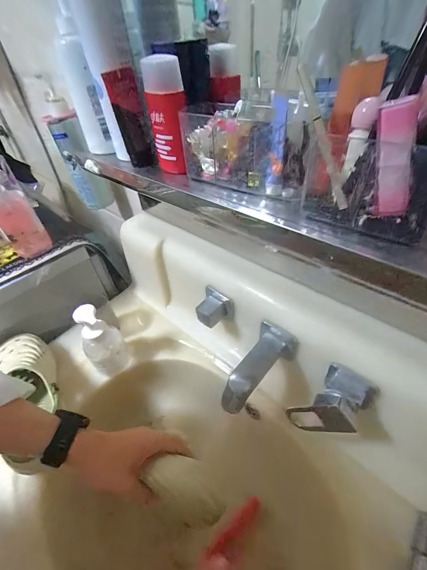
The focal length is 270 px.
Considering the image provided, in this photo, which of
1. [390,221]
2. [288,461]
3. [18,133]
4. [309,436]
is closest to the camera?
[390,221]

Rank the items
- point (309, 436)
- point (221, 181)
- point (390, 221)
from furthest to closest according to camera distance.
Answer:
point (309, 436) > point (221, 181) > point (390, 221)

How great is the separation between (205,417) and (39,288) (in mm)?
436

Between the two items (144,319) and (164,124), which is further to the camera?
(144,319)

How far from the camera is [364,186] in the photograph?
0.214 meters

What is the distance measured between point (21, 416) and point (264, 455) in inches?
17.58

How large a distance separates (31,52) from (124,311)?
58.8 centimetres

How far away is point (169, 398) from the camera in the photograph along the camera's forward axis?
60.1cm

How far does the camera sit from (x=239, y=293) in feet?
1.426

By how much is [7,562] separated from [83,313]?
0.327 metres

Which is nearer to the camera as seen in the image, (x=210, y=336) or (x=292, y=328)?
(x=292, y=328)

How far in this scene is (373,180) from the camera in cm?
20.7

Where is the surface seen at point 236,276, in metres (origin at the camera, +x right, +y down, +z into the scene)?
(0.036, -0.014, 0.442)

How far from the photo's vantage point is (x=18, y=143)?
3.371 feet

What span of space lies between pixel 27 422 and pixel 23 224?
0.393 meters

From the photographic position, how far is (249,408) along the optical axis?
0.481 m

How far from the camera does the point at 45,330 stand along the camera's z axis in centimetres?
56.6

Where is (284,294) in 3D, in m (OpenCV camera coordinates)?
(0.103, 0.014, 0.399)

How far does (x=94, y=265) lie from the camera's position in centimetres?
61.7

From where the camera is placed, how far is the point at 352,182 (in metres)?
0.219

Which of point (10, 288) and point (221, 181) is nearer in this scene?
point (221, 181)

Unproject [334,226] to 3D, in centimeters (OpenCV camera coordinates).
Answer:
(10.8, -5.2, 24.5)

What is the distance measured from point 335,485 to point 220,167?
464mm
